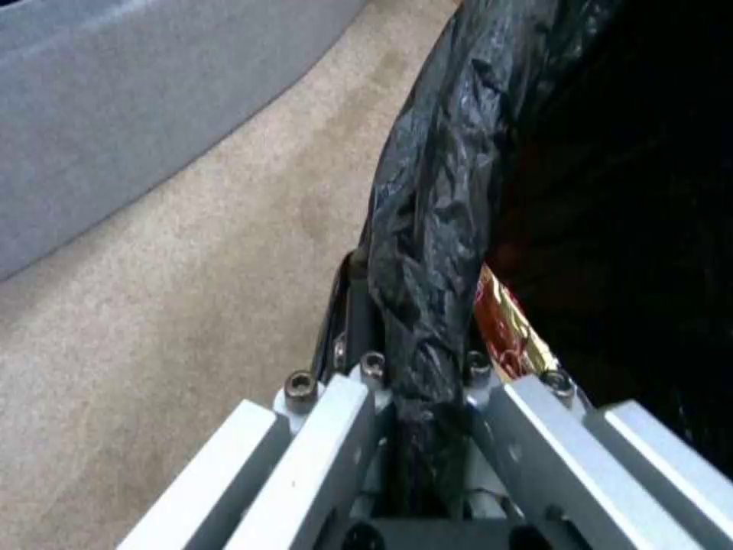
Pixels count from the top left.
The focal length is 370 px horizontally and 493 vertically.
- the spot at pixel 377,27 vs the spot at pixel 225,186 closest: The spot at pixel 225,186
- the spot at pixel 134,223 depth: 46.4 centimeters
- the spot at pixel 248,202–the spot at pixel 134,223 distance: 13.9 centimeters
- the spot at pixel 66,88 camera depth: 35.1 centimeters
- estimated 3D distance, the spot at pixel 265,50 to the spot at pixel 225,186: 15.1 centimeters
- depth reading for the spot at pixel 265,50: 51.0 centimeters
